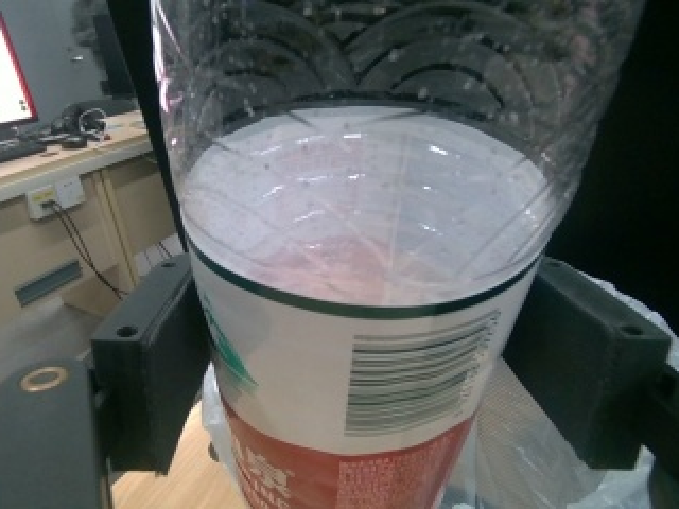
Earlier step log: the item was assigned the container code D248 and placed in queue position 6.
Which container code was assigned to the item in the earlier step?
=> The container code assigned to the item was D248.
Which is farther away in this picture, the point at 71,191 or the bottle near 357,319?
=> point at 71,191
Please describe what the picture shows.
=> A transparent plastic bottle with a white and red label bearing a barcode is positioned between two dark gripper jaws, with a desk and part of a screen visible in the background at the left.
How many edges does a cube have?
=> Twelve edges
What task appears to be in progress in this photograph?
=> A gripper appears to be grasping or holding a clear plastic bottle with a printed label.
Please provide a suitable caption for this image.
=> A clear labelled bottle between the dark jaws of a gripper in an indoor workspace.
